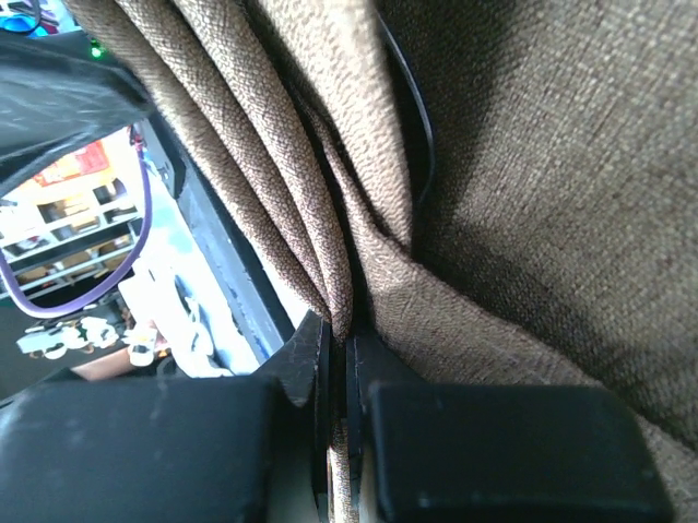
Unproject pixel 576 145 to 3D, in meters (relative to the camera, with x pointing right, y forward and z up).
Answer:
(0.034, 0.063, 0.017)

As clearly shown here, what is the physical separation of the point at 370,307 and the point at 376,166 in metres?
0.039

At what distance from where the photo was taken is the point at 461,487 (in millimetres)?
29

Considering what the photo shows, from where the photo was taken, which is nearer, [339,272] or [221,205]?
[339,272]

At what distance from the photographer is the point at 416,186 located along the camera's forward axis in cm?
9.4

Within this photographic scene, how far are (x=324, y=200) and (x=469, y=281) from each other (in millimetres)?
37

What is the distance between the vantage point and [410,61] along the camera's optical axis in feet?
0.265

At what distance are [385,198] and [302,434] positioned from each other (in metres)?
0.045

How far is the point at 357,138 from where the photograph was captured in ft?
0.266

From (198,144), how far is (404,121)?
52 mm

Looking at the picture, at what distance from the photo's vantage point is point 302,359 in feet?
0.297

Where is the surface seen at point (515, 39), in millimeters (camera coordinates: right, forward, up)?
(25, 63, 33)

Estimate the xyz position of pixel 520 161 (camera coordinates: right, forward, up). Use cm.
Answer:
(2.9, 7.1, 1.7)

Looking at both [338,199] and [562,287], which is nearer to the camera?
[562,287]

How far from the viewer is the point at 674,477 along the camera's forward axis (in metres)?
0.029

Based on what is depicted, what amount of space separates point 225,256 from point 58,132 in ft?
0.707

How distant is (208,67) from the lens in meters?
0.091

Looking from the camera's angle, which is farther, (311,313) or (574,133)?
(311,313)

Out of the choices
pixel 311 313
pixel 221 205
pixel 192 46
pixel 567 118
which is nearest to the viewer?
pixel 567 118

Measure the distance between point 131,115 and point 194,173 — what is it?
20.0cm

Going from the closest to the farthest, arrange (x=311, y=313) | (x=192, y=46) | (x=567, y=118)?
1. (x=567, y=118)
2. (x=192, y=46)
3. (x=311, y=313)

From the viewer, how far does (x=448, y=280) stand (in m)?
0.099

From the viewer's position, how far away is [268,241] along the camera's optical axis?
11.0cm
